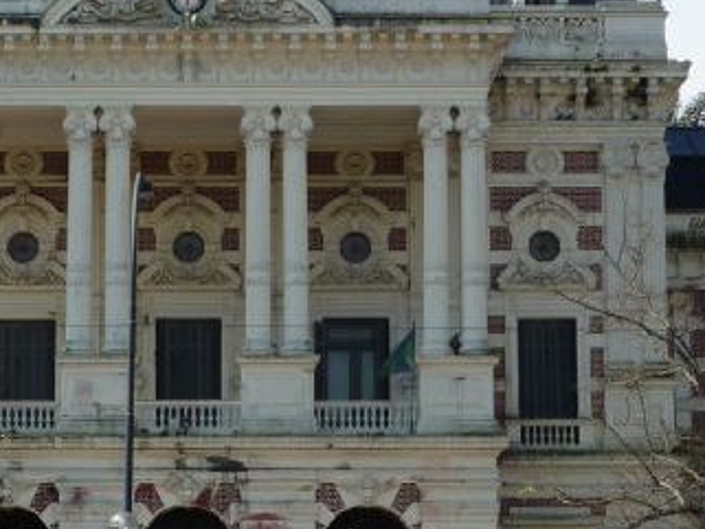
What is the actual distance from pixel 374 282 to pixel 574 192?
5.21 meters

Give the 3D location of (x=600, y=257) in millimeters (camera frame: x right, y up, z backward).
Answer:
(5854, 158, -62493)

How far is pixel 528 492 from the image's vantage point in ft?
201

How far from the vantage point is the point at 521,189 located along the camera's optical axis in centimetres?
6271

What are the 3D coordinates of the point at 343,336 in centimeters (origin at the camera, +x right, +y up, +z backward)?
(-21, -172, -6261)

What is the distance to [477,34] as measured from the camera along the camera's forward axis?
5898cm

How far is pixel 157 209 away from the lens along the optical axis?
6235cm

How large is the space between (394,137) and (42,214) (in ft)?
28.0

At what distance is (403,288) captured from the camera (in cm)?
6250

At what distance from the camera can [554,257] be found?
2468 inches

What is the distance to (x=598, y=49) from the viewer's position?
63.0 meters

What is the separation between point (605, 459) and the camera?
201 feet

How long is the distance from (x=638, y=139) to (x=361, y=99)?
7.52 m

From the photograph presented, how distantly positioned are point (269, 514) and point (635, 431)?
9.70 meters

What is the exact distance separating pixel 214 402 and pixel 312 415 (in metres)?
2.19

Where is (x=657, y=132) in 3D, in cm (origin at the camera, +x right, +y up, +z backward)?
(723, 313, -6276)

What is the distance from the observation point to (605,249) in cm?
6246

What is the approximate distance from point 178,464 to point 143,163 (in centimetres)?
864
